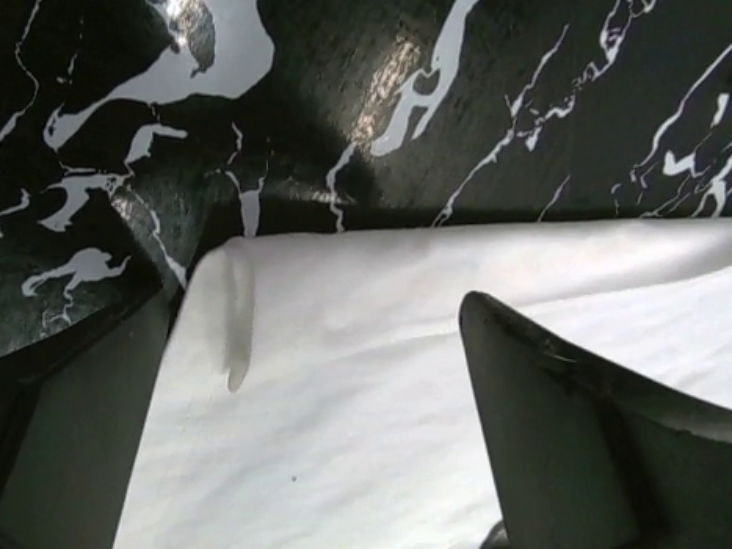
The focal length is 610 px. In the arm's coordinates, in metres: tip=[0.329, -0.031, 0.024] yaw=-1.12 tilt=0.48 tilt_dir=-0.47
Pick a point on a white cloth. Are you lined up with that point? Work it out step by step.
White cloth: pixel (331, 479)
Going straight down, the gripper lands at: (299, 292)
Gap right in the picture: about 0.017 m
Gap up in the picture: about -0.102 m
Picture right, in the arm's axes = (cos(yaw), sin(yaw)) = (cos(-1.12), sin(-1.12)) = (0.436, -0.900)
Picture up, in the arm's axes = (-sin(yaw), cos(yaw)) = (0.900, 0.436)
Move = gap right * picture right + gap up * picture up = 0.017 * (0.436, -0.900) + (-0.102) * (0.900, 0.436) = (-0.084, -0.060) m
Goal = tip + move = (0.329, -0.031) + (-0.084, -0.060) = (0.245, -0.091) m
Distance to move = sqrt((-0.084)^2 + (-0.060)^2) = 0.103 m
Lined up (within 0.02 m)? 0.103 >= 0.02, so no
